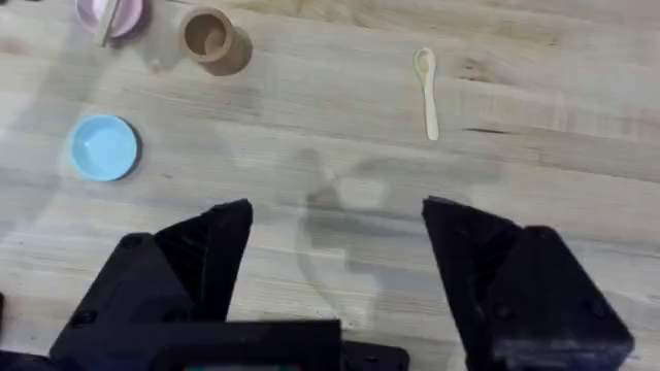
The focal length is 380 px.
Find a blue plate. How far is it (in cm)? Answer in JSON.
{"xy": [104, 146], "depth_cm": 45.0}
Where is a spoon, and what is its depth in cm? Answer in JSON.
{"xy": [428, 91], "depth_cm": 45.6}
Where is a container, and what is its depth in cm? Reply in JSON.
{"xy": [211, 40], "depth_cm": 43.5}
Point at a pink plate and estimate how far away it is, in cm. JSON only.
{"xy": [126, 15], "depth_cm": 44.5}
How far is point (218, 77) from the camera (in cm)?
45.4
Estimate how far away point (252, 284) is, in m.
0.461
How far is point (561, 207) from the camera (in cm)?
46.3
